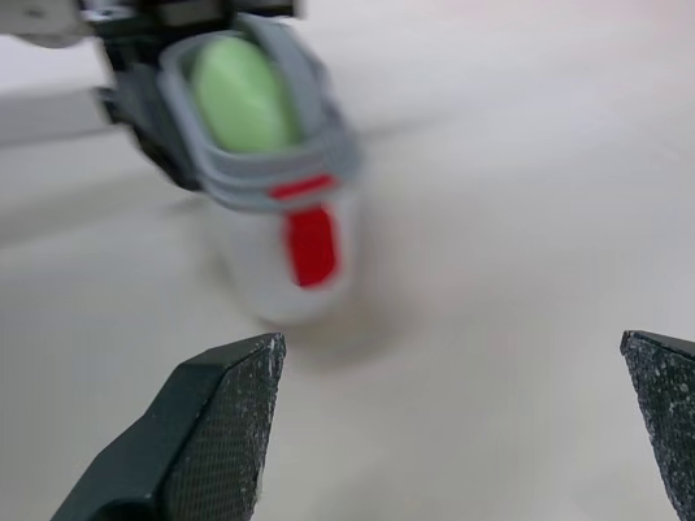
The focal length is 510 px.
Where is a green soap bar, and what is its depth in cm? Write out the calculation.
Location: (238, 87)
Opposite edges: (202, 112), (283, 80)
Size in pixels = √((283 − 202)² + (112 − 80)²) = 87 px
Real size ≈ 2.6 cm
Depth = focal length × real size / size in pixels = 510 × 2.6 / 87 = 15.2 cm
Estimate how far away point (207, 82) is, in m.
0.149
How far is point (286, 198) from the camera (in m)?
0.143
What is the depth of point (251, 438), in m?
0.084
